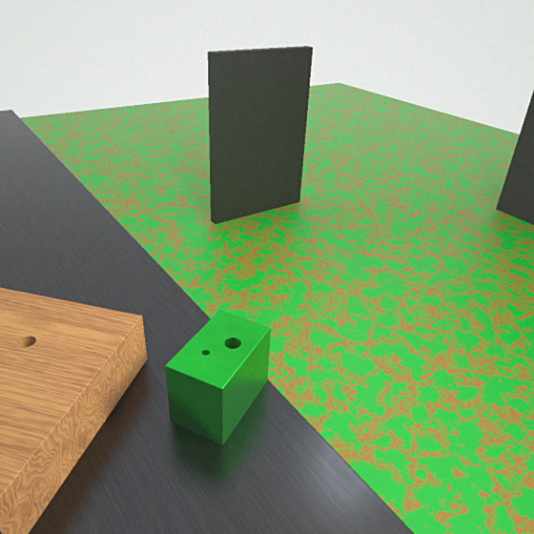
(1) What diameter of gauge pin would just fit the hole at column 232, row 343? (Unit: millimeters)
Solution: 12 millimeters
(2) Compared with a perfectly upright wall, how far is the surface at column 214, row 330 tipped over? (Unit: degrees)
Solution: 90 deg
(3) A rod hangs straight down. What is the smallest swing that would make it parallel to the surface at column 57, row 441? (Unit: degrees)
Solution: 0 deg
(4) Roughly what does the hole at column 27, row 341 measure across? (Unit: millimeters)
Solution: 13 millimeters
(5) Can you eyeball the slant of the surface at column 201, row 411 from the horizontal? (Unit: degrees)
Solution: 90 deg
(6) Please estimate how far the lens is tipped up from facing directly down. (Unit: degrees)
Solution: 58 deg
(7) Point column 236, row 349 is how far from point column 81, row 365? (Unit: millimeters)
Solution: 107 millimeters
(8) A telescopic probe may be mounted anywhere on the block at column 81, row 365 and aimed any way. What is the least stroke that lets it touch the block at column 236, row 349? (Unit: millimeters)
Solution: 45 millimeters
